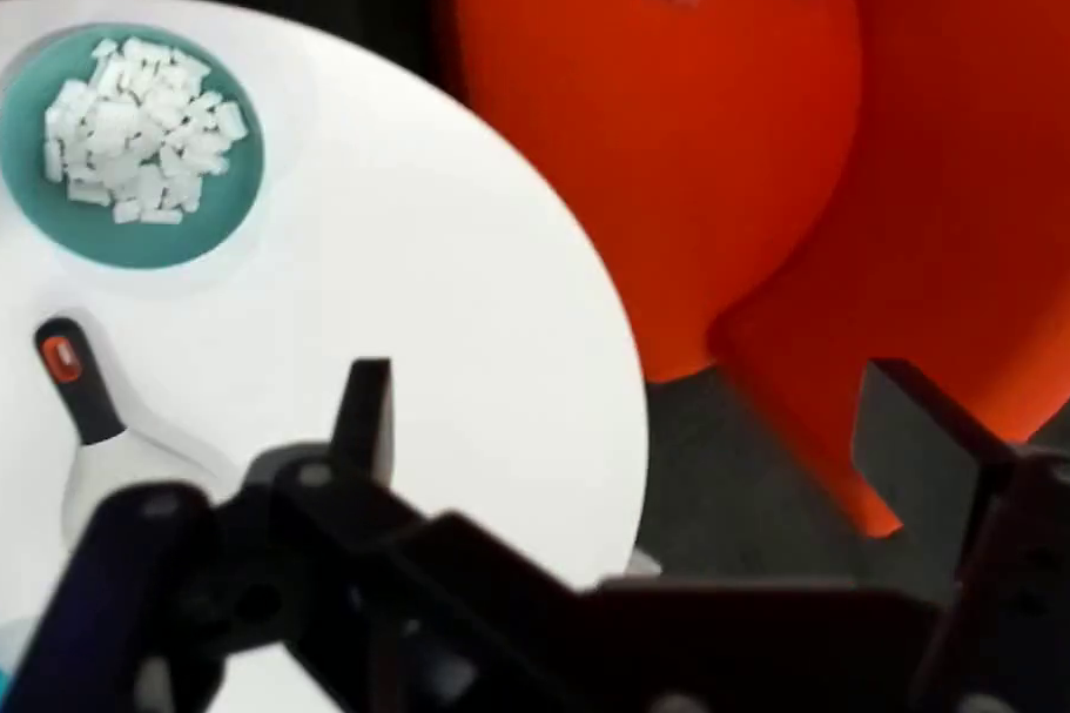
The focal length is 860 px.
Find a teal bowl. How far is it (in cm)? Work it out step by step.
Location: (130, 246)
Edge pixels: (129, 25), (129, 268)
Size in pixels = 268 - 25 = 243 px
Real size ~ 17.7 cm
Depth = focal length * real size / size in pixels = 860 * 17.7 / 243 = 62.6 cm
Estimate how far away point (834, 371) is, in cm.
108.3
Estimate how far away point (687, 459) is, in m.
1.828
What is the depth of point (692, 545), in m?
1.903
